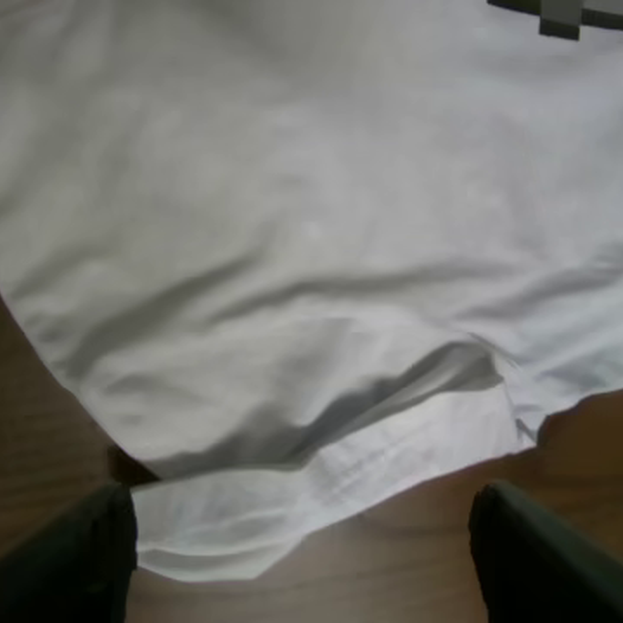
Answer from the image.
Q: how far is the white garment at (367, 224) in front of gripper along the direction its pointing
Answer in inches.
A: 5.4in.
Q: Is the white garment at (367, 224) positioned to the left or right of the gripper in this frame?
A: Right.
